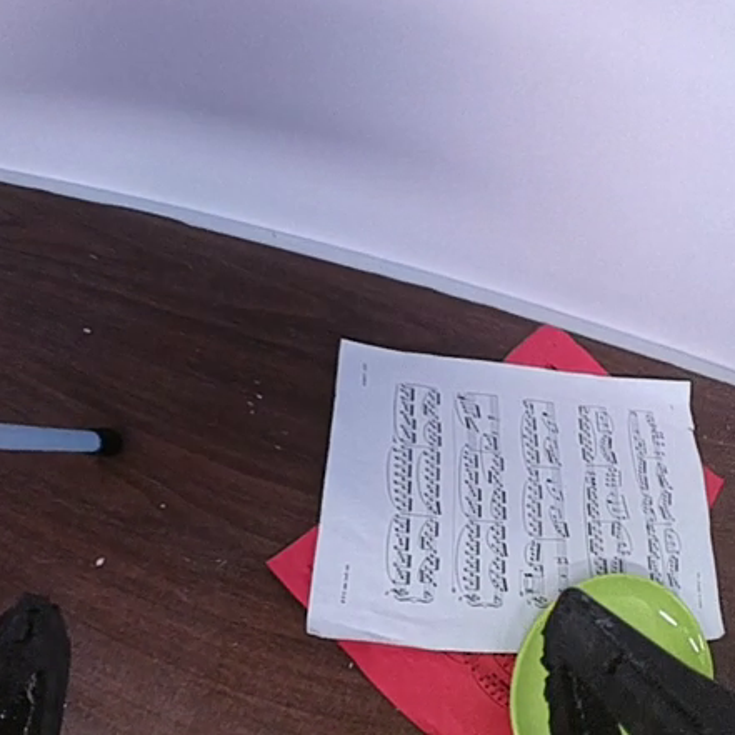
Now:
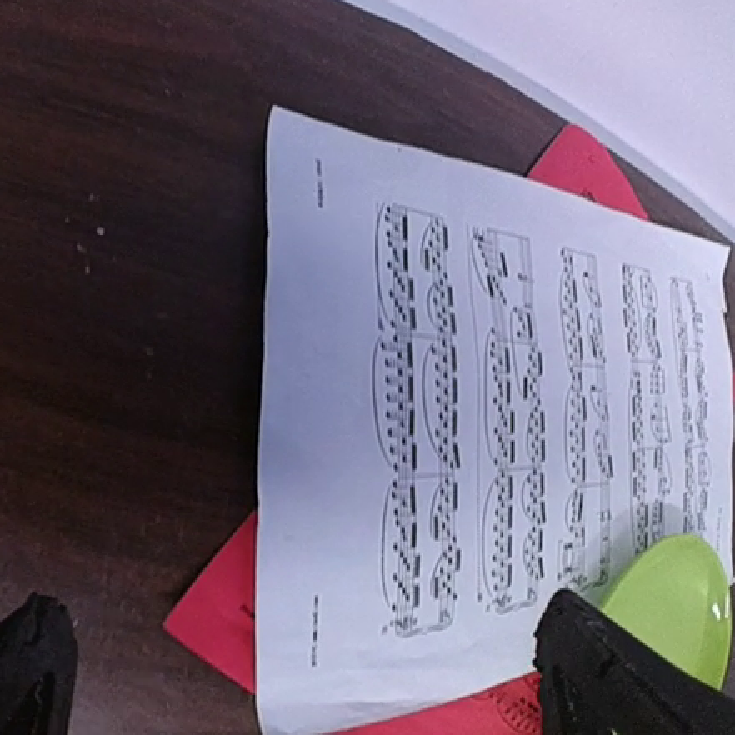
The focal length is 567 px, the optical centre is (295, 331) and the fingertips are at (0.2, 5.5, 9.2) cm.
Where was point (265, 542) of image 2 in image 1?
[322, 535]
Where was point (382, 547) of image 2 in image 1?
[387, 546]
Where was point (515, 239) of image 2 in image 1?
[487, 396]
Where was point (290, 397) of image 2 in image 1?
[340, 470]
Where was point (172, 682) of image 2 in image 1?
[267, 601]
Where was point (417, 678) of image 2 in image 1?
[408, 628]
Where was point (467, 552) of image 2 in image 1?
[444, 561]
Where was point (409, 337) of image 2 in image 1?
[410, 446]
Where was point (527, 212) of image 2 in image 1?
[497, 381]
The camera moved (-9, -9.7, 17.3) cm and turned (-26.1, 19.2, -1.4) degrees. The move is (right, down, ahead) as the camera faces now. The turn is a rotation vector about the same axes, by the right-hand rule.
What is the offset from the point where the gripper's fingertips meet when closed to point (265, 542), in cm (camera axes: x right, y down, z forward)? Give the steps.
In image 1: (322, 535)
Lens distortion: small
With the camera's turn undone = (322, 535) rotated by (26.1, -19.2, 1.4) degrees = (126, 267)
Disparity in y = 267 − 542 = -275 px
Pixels from centre = 267 − 331 = -64 px
Depth = (focal length × move down − pixels from centre × move ahead) ÷ disparity = (567 × (-9.7) − (-64) × 17.3) ÷ (-275) = (-5499.9 − (-1107.2)) ÷ (-275) = -4392.7 ÷ (-275) = 16.0 cm
Right of the camera ≈ -0.9 cm
Down from the camera ≈ 6.3 cm
Offset = (right, down, depth) − fingertips = (-0.9, 6.3, 16.0) − (0.2, 5.5, 9.2) = (-1.1, 0.8, 6.8) cm
If I closed now, would that point be between the fingertips? no
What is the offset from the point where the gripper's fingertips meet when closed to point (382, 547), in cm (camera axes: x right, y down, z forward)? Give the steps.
In image 1: (387, 546)
Lens distortion: small
With the camera's turn undone = (387, 546) rotated by (26.1, -19.2, 1.4) degrees = (190, 276)
Disparity in y = 276 − 547 = -271 px
Pixels from centre = 276 − 331 = -55 px
Depth = (focal length × move down − pixels from centre × move ahead) ÷ disparity = (567 × (-9.7) − (-55) × 17.3) ÷ (-271) = (-5499.9 − (-951.5)) ÷ (-271) = -4548.4 ÷ (-271) = 16.8 cm
Right of the camera ≈ 2.7 cm
Down from the camera ≈ 6.8 cm
Offset = (right, down, depth) − fingertips = (2.7, 6.8, 16.8) − (0.2, 5.5, 9.2) = (2.5, 1.3, 7.6) cm
If I closed now, would that point be between the fingertips? no
